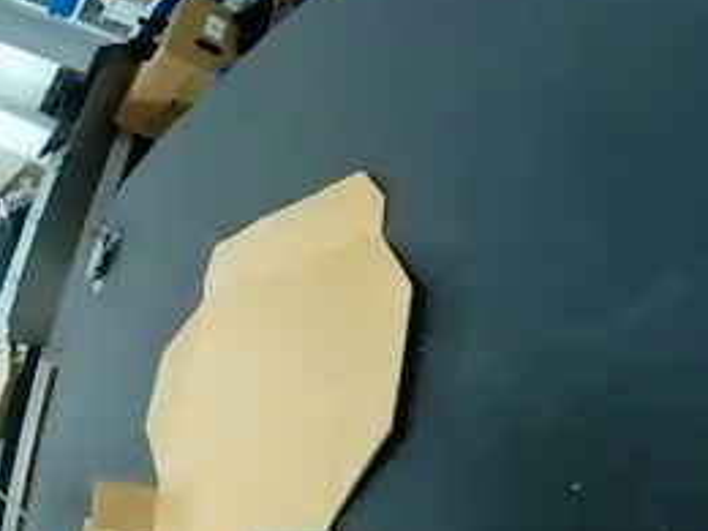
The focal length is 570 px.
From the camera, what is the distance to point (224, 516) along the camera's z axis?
0.289 m

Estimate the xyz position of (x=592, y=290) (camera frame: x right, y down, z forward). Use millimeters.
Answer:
(80, 6, 180)

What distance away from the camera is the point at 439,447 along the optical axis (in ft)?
0.665

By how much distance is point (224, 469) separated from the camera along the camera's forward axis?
0.306 meters

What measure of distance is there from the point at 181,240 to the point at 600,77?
1.351 feet

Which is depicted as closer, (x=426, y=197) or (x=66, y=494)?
(x=426, y=197)

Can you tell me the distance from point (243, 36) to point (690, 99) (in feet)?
7.290

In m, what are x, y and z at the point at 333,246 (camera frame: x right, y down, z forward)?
(-0.011, -0.010, 0.309)

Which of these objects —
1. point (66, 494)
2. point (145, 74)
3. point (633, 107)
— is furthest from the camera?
point (145, 74)

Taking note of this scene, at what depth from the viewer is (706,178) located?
160 mm

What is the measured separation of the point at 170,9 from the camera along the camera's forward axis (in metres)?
2.876

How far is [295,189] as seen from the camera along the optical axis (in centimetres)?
37.4

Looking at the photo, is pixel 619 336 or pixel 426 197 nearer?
pixel 619 336

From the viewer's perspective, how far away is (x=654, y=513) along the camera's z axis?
0.436 ft

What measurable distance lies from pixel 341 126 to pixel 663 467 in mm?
278

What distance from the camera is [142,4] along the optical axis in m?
3.082

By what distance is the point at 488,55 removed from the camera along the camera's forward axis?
0.884 feet

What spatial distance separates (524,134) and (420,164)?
0.204 feet

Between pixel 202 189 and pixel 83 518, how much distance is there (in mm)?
344

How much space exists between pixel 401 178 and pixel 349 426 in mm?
125

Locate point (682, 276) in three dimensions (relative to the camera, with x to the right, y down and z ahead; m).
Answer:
(0.102, 0.000, 0.156)

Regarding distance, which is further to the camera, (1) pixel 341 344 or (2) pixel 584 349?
(1) pixel 341 344

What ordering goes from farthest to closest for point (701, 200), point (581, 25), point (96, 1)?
point (96, 1) > point (581, 25) > point (701, 200)
